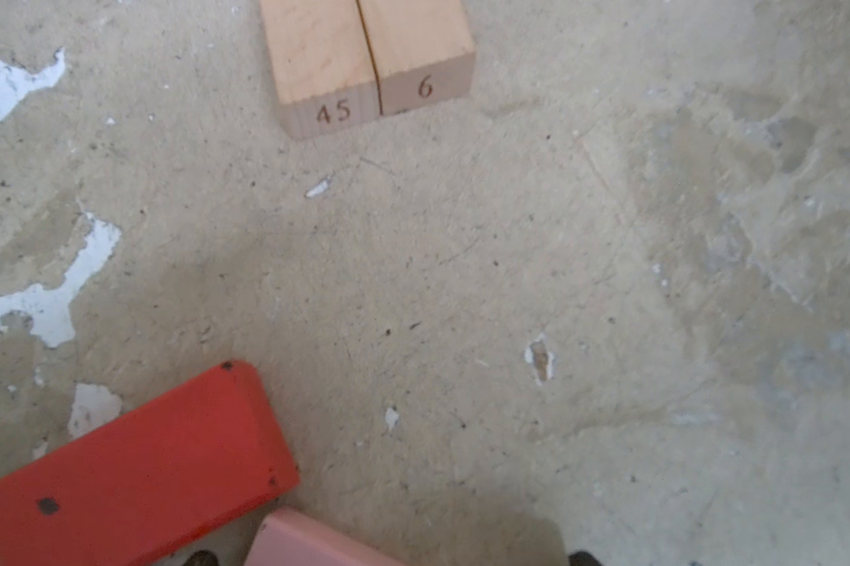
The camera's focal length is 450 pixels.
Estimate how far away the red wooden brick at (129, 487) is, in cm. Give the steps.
True size: about 2.9 cm
Edges: (99, 428), (165, 555)
Size in the image = sqrt((165 - 99)^2 + (555 - 428)^2) = 143 px
Depth = focal length * true size / size in the image = 450 * 2.9 / 143 = 9.1 cm
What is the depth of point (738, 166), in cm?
11.5
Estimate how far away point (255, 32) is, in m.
0.132
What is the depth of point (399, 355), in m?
0.111
